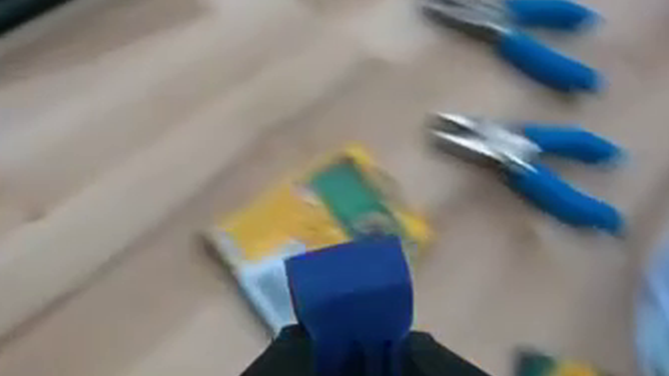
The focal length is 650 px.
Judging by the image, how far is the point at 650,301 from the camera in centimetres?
41.5

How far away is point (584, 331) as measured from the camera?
0.396 meters

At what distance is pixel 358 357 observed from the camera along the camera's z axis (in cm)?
10.1

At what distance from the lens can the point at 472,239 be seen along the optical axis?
0.396 metres

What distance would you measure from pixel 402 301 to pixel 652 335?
0.363 m

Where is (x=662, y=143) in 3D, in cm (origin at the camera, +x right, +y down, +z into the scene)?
(23.5, -3.1, 48.3)

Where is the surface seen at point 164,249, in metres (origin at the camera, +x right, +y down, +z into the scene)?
(-0.088, 0.032, 0.329)

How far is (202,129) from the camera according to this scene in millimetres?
363

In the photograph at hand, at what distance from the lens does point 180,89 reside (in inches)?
14.48

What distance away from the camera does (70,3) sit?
365 mm

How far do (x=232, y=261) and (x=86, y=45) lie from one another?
0.481 feet

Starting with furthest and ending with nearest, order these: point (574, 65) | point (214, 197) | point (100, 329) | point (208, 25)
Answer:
point (574, 65), point (208, 25), point (214, 197), point (100, 329)

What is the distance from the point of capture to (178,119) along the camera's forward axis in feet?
1.181

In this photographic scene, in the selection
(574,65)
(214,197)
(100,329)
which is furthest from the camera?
(574,65)

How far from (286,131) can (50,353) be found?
177 millimetres

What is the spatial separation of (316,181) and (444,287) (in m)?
0.096

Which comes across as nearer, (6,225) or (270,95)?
(6,225)

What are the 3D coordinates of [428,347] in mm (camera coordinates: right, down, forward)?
(14, 24, 96)

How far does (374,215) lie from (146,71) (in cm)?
15.2

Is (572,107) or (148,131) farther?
(572,107)

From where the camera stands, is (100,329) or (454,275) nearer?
(100,329)

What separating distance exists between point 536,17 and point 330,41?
6.08 inches

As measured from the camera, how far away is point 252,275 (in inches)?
13.10
